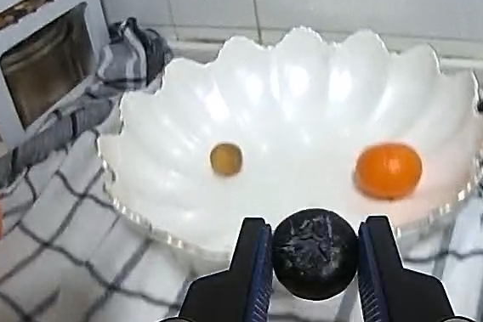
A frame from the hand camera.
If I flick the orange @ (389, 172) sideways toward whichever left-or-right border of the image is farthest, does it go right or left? Left.
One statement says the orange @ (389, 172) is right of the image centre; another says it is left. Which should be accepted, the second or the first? The first.
